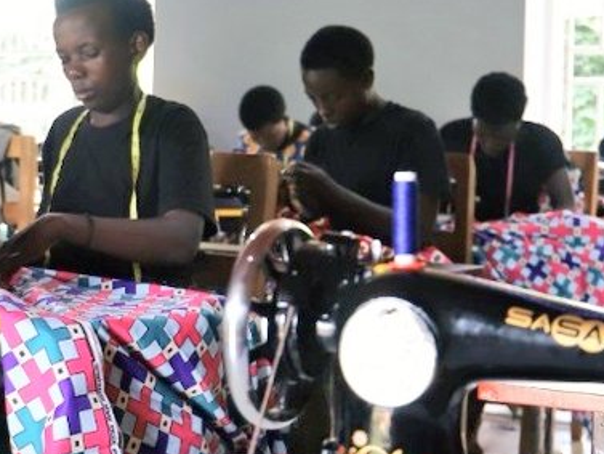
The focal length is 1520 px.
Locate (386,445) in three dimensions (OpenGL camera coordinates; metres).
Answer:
(0.07, -0.18, -1.27)

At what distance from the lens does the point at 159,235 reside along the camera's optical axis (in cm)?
306

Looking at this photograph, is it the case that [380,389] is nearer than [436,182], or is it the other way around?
[380,389]

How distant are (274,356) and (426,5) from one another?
6.74 m

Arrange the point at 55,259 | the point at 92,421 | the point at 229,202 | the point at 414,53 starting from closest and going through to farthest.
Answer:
the point at 92,421 < the point at 55,259 < the point at 229,202 < the point at 414,53

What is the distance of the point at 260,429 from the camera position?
135 centimetres

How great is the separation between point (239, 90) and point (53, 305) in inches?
231

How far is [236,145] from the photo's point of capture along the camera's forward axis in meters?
8.47

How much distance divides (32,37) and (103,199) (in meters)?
6.67

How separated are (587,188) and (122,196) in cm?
306

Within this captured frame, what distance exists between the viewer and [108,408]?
253 centimetres

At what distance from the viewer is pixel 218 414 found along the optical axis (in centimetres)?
272

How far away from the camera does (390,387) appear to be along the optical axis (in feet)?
4.17

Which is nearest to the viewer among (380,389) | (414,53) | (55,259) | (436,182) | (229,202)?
(380,389)

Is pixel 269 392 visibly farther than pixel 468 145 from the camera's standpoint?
No

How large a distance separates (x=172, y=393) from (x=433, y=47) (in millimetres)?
5490

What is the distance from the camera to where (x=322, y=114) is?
444 centimetres

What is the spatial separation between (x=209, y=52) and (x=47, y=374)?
6.25 metres

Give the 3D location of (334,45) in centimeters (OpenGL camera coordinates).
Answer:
(9, 51, -429)

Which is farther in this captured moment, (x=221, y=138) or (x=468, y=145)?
(x=221, y=138)

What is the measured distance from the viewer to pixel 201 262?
333cm

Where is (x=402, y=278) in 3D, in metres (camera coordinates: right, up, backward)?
(0.09, -0.04, -1.29)

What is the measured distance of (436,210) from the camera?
4.18 metres
